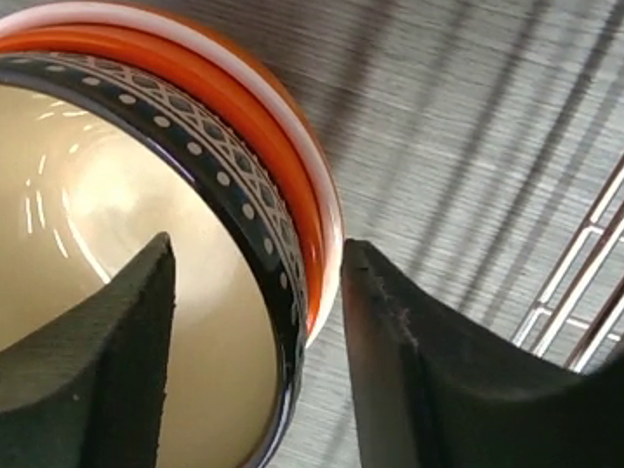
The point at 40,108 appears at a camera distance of 6.6 inches.
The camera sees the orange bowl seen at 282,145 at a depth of 5.7 inches.
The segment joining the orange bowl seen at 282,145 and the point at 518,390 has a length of 3.4 inches.
